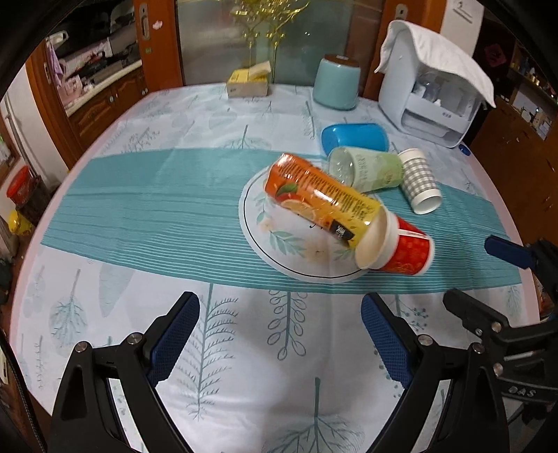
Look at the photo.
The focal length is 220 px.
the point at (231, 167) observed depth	12.2 inches
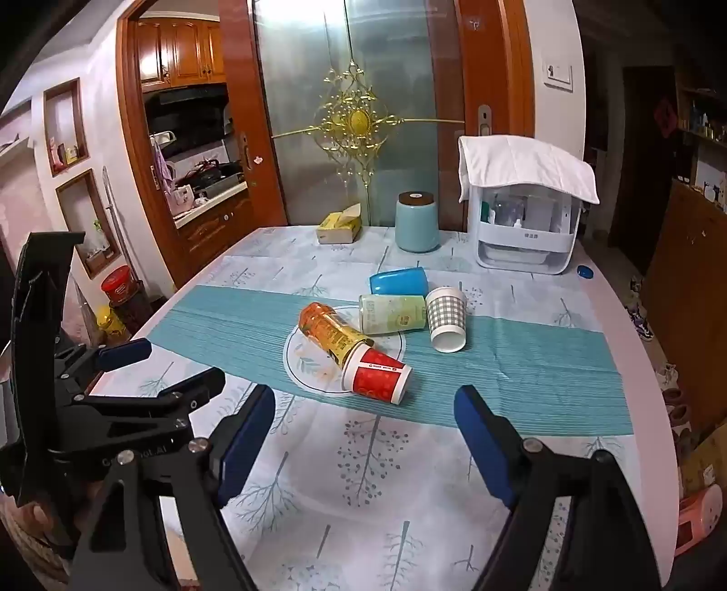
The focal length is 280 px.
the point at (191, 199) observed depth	54.5 inches
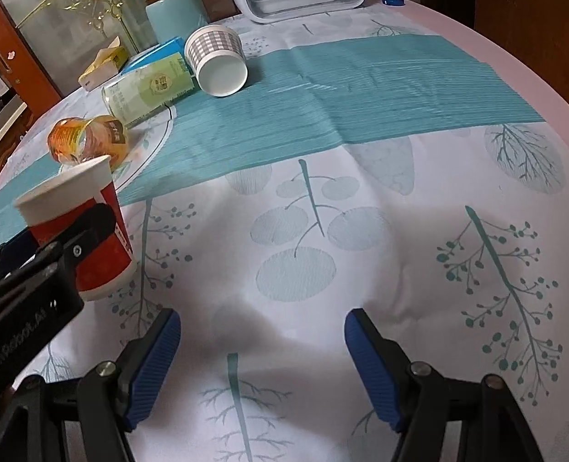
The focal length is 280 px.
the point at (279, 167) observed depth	8.0 inches
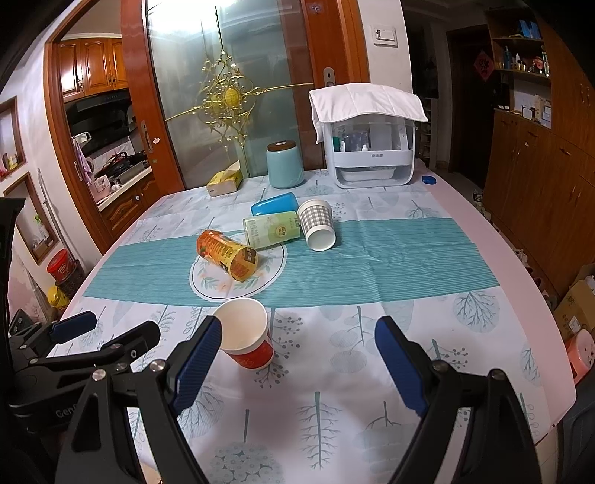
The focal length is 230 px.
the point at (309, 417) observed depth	8.3 inches
